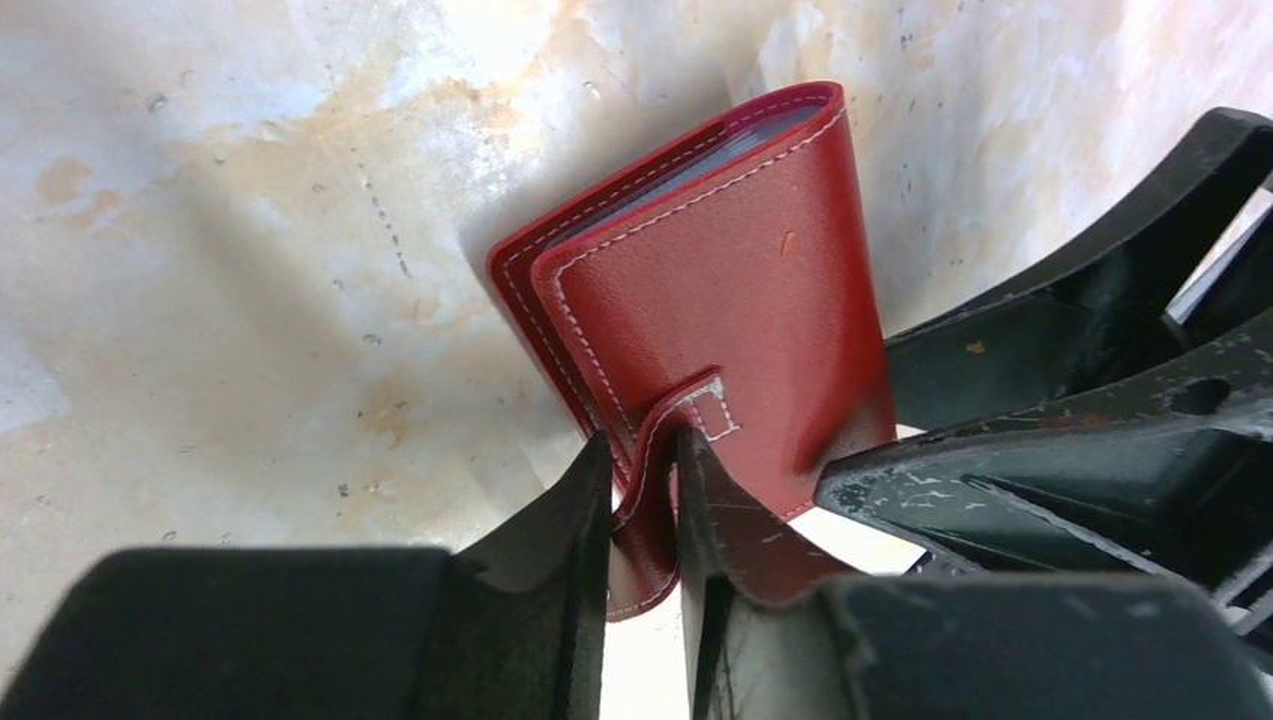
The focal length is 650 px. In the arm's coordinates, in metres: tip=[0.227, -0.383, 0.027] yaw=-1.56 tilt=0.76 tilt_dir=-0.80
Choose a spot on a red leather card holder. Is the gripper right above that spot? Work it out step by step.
Red leather card holder: pixel (682, 284)
Where the gripper would land: (647, 444)
Offset right in the image ≈ 0.002 m
Offset up in the image ≈ 0.039 m
Image right, in the arm's axes = (cos(yaw), sin(yaw)) = (cos(-1.56), sin(-1.56)) = (0.011, -1.000)
Image up, in the arm's axes = (-sin(yaw), cos(yaw)) = (1.000, 0.011)
Move = offset right × image right + offset up × image up = 0.002 × (0.011, -1.000) + 0.039 × (1.000, 0.011) = (0.039, -0.002) m
New position = tip + move = (0.227, -0.383) + (0.039, -0.002) = (0.266, -0.385) m
Distance to move = √(0.039² + (-0.002)²) = 0.039 m
Lined up (within 0.02 m)? 0.039 ≥ 0.02, so no
